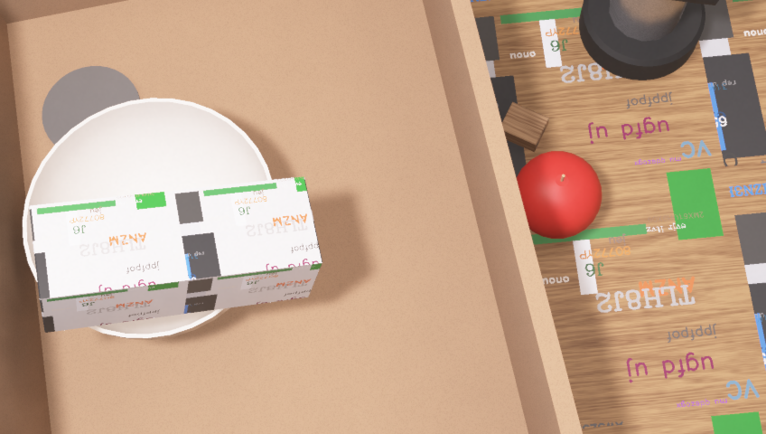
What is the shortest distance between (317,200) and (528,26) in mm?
248

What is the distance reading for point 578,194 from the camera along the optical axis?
0.927 metres

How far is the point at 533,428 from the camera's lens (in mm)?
890

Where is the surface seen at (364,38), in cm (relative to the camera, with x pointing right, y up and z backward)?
(-1.7, 15.9, -104.6)

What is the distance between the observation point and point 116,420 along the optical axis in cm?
94.0

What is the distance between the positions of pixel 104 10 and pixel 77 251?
1.128 ft

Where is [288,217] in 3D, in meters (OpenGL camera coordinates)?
(-0.068, 0.000, -0.838)

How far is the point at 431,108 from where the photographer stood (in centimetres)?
102.1

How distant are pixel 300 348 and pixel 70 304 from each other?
0.219m

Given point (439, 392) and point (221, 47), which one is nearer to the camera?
point (439, 392)

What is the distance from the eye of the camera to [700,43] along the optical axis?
1.038 m

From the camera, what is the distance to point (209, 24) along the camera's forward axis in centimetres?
105.5

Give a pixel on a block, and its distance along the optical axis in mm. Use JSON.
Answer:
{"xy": [524, 127], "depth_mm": 998}

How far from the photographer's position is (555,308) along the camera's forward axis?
3.157 ft

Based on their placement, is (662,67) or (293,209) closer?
(293,209)

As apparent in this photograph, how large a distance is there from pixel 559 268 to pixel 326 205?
0.203 meters

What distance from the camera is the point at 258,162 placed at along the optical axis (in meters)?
0.933

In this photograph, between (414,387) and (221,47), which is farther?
(221,47)
